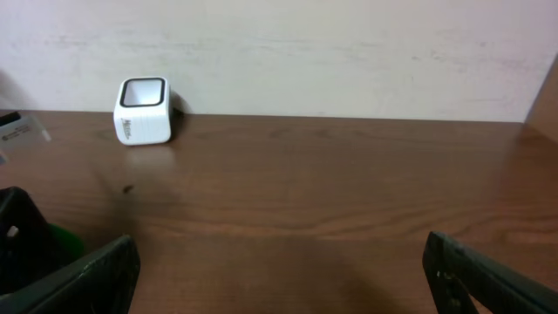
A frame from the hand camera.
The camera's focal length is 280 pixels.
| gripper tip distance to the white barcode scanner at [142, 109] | 0.447 metres |
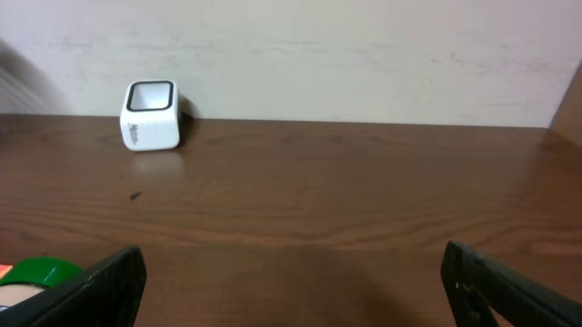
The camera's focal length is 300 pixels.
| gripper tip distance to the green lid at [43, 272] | 0.214 metres |
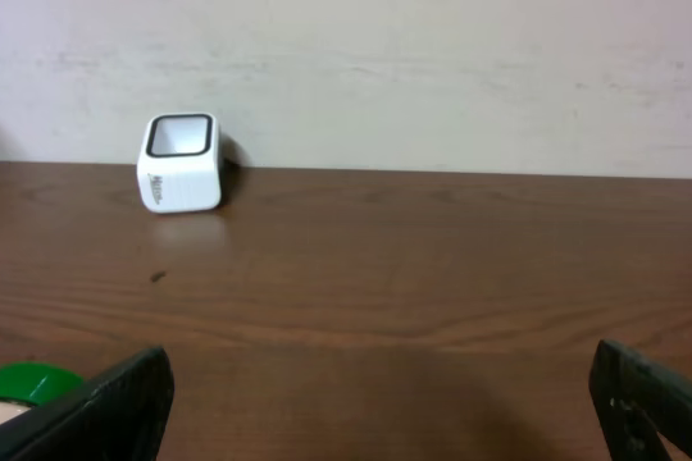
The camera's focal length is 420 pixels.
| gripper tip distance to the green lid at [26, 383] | 0.214 metres |
